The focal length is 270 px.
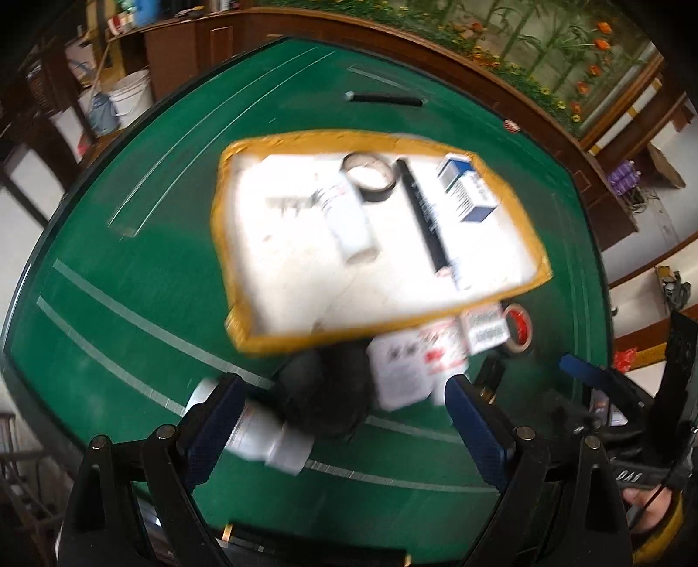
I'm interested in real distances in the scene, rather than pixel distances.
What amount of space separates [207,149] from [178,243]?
124 mm

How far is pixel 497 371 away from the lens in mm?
201

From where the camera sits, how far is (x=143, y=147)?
21.6cm

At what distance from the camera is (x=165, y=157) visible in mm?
218

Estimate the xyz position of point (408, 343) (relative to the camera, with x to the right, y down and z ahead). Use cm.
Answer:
(4.3, 3.0, 17.8)

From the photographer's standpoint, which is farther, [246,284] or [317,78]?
[317,78]

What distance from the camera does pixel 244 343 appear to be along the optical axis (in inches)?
5.27

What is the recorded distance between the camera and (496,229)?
26.9cm

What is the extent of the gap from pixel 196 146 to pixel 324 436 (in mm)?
308

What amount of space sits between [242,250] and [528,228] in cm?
28.1

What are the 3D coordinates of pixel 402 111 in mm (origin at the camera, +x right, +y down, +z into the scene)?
(90, -291, 332)

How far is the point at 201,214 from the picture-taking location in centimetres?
20.4

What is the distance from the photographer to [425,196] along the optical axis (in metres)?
0.26

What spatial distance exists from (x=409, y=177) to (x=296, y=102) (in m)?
0.20

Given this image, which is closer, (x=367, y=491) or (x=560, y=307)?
(x=367, y=491)

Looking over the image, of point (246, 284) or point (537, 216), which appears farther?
point (537, 216)

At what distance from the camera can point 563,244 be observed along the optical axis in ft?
1.07
